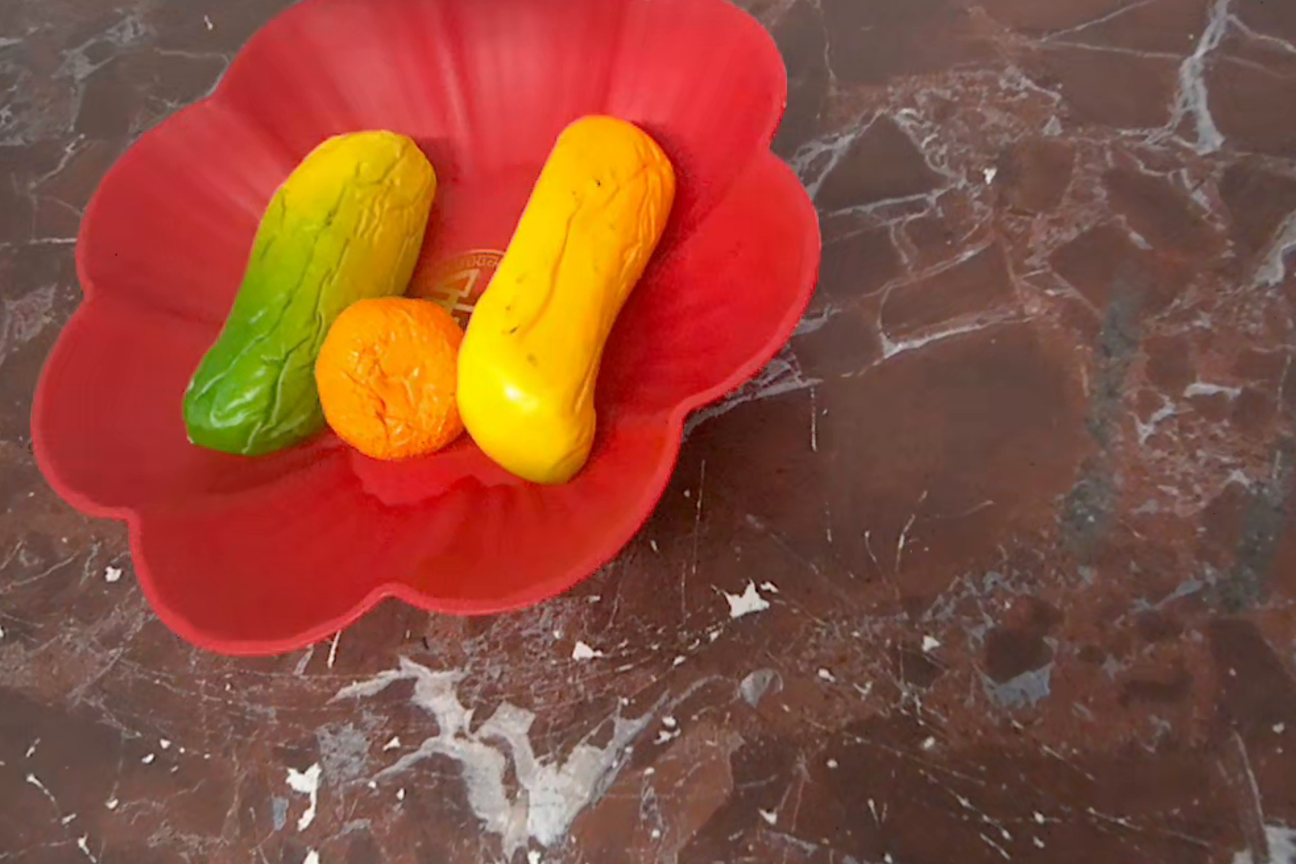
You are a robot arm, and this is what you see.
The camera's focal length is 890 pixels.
Input: Quick one: is the orange ball under 2 centimetres wide? True or false?
Output: False
Input: Estimate depth: the orange ball. Reply in plain English.
Output: Roughly 26.7 centimetres from the viewpoint.
Input: Depth of the fruit bowl from the viewer? Reply in plain English.
Output: It's roughly 35.0 centimetres from the lens.
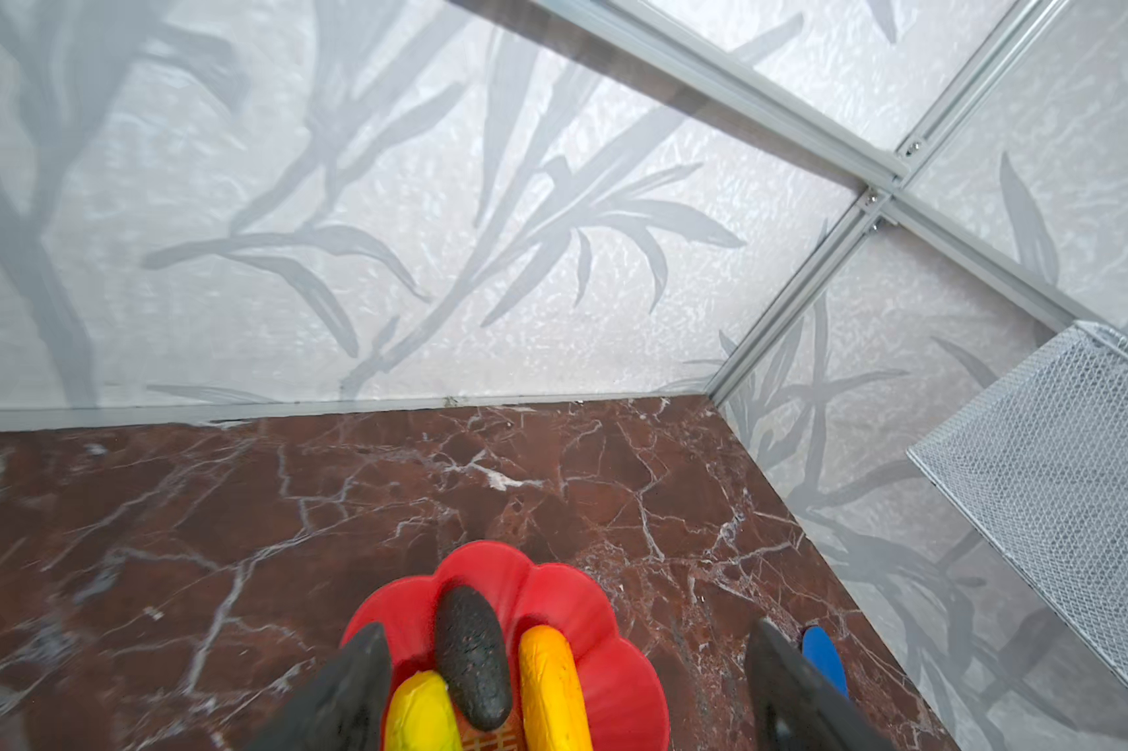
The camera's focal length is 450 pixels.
Input: Quick one: is the dark oval fruit under 2 centimetres wide? True or false?
Output: False
Input: Estimate depth: the dark oval fruit. Reply in plain English.
Output: Roughly 31.8 centimetres from the viewpoint.
Input: Depth of the red scalloped fruit bowl from the viewer? Reply in plain English.
Output: It's roughly 38.7 centimetres from the lens.
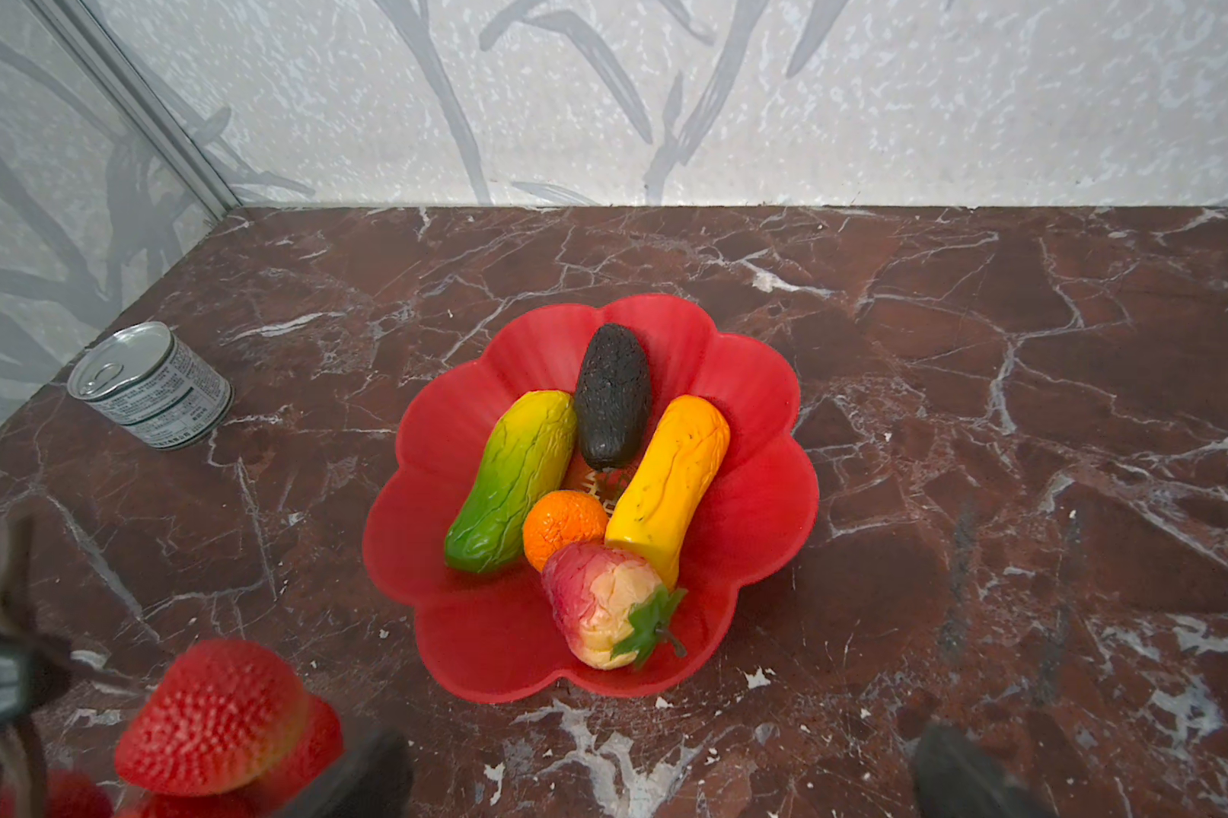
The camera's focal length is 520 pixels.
Input: Quick one: is the red scalloped fruit bowl under 50 centimetres wide? True or false?
Output: True
Input: Estimate depth: the silver tin can. Reply in plain English.
Output: Roughly 38.1 centimetres from the viewpoint.
Input: Depth of the red scalloped fruit bowl from the viewer? Reply in plain English.
Output: It's roughly 26.5 centimetres from the lens.
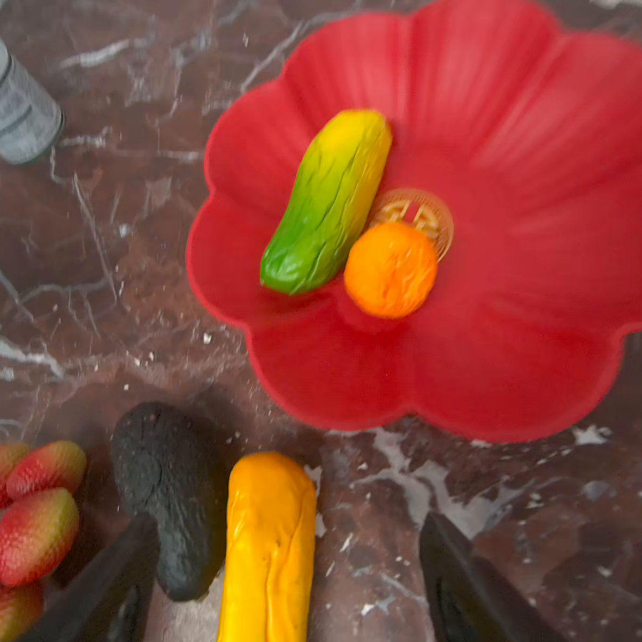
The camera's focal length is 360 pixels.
Input: Estimate depth: the orange ball. Reply in plain English.
Output: Roughly 18.3 centimetres from the viewpoint.
Input: Depth of the red scalloped fruit bowl from the viewer? Reply in plain English.
Output: It's roughly 21.5 centimetres from the lens.
